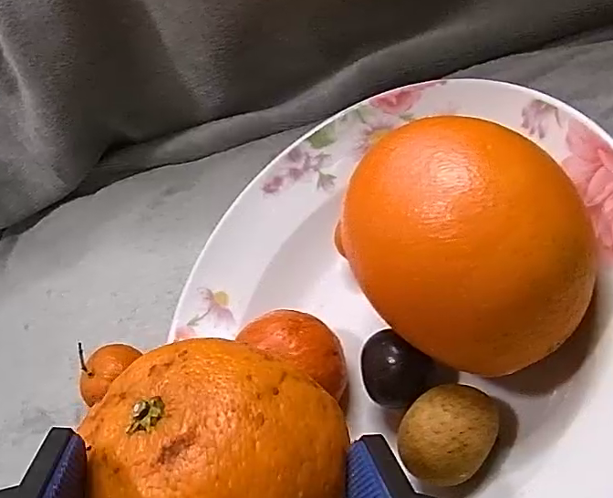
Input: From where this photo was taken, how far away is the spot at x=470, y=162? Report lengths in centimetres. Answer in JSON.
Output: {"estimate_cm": 12.5}
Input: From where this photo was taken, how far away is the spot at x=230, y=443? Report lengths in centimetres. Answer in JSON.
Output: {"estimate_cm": 10.5}
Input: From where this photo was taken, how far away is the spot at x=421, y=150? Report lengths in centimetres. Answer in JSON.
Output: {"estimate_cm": 13.4}
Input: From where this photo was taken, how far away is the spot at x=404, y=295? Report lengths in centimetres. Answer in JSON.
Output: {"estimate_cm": 13.6}
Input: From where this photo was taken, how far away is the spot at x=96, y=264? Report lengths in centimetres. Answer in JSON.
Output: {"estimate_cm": 33.7}
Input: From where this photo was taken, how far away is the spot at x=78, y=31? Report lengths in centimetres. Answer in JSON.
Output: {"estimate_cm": 25.1}
